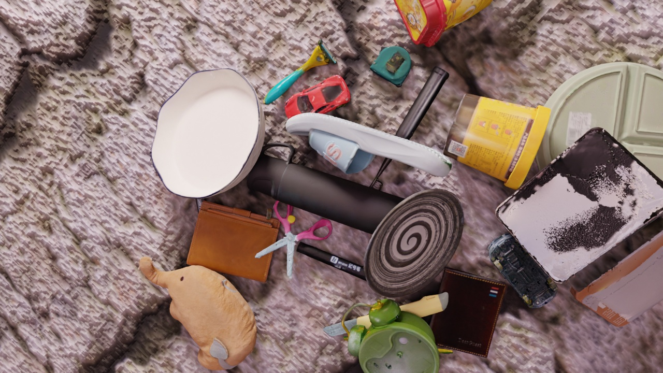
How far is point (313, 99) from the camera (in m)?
0.727
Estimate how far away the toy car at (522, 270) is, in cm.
70.4
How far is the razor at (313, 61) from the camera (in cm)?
74.6
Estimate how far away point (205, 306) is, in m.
0.710
